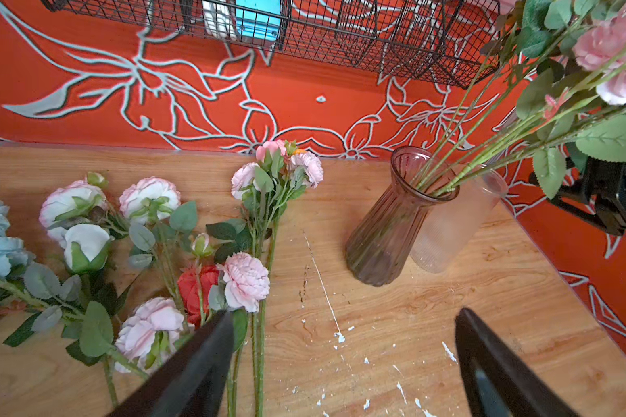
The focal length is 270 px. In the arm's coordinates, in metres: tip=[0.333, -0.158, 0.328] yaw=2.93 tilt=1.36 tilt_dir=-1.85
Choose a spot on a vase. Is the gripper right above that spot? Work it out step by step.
Vase: at (377, 248)
Spot straight below the gripper: below the image
Offset right in the image ~ 0.128 m
Offset up in the image ~ 0.206 m
Image right, in the arm's axes = (cos(yaw), sin(yaw)) = (cos(2.93), sin(2.93)) = (-0.978, 0.210)
Image up, in the arm's axes = (-sin(yaw), cos(yaw)) = (-0.210, -0.978)
Move = offset right * image right + offset up * image up = 0.128 * (-0.978, 0.210) + 0.206 * (-0.210, -0.978) = (-0.168, -0.175) m
Goal = tip + move = (0.333, -0.158) + (-0.168, -0.175) = (0.165, -0.333) m
Length of the move = sqrt((-0.168)**2 + (-0.175)**2) = 0.243 m
Lined up (within 0.02 m)? 0.243 >= 0.02, so no
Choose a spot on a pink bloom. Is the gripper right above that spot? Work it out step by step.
Pink bloom: at (245, 273)
Spot straight below the gripper: below the image
Offset right in the image ~ -0.051 m
Offset up in the image ~ 0.144 m
Image right, in the arm's axes = (cos(yaw), sin(yaw)) = (cos(2.93), sin(2.93)) = (-0.978, 0.210)
Image up, in the arm's axes = (-sin(yaw), cos(yaw)) = (-0.210, -0.978)
Move = offset right * image right + offset up * image up = -0.051 * (-0.978, 0.210) + 0.144 * (-0.210, -0.978) = (0.020, -0.152) m
Goal = tip + move = (0.333, -0.158) + (0.020, -0.152) = (0.353, -0.310) m
Length of the move = sqrt(0.020**2 + (-0.152)**2) = 0.153 m
Lined up (within 0.02 m)? 0.153 >= 0.02, so no
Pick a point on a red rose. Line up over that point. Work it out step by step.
Red rose: at (186, 282)
Spot straight below the gripper: below the image
Offset right in the image ~ -0.122 m
Offset up in the image ~ 0.143 m
Image right, in the arm's axes = (cos(yaw), sin(yaw)) = (cos(2.93), sin(2.93)) = (-0.978, 0.210)
Image up, in the arm's axes = (-sin(yaw), cos(yaw)) = (-0.210, -0.978)
Move = offset right * image right + offset up * image up = -0.122 * (-0.978, 0.210) + 0.143 * (-0.210, -0.978) = (0.089, -0.165) m
Goal = tip + move = (0.333, -0.158) + (0.089, -0.165) = (0.422, -0.323) m
Length of the move = sqrt(0.089**2 + (-0.165)**2) = 0.187 m
Lined up before the move (within 0.02 m)? 0.187 >= 0.02, so no
